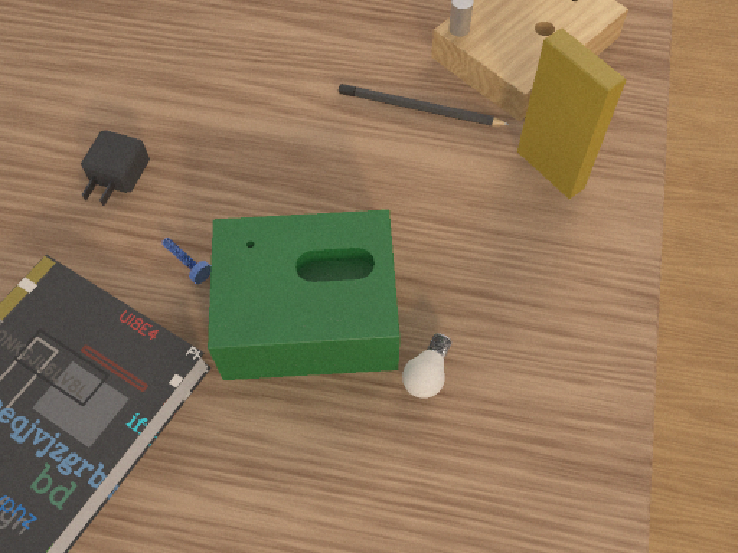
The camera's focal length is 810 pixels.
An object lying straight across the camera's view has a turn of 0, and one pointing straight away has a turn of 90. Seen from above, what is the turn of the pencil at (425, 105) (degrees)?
approx. 16 deg

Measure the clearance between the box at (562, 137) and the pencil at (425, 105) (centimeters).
approx. 1.8 centimeters

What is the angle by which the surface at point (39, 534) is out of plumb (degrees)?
approx. 90 deg

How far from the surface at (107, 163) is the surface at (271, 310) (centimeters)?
approx. 16.5 centimeters

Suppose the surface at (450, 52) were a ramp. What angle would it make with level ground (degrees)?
approx. 89 deg

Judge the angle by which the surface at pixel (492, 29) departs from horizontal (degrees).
approx. 0 deg

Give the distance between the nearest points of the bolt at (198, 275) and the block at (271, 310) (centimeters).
approx. 0.8 centimeters

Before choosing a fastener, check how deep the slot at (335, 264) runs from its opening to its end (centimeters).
approx. 1.3 centimeters

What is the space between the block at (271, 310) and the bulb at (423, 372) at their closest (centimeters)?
approx. 0.4 centimeters

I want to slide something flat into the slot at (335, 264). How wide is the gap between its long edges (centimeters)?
approx. 2.0 centimeters

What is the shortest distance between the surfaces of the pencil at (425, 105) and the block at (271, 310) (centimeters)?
approx. 11.1 centimeters

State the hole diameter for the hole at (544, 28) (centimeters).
approx. 1.4 centimeters

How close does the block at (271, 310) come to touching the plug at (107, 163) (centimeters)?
approx. 8.2 centimeters

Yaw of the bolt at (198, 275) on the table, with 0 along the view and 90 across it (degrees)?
approx. 46 deg

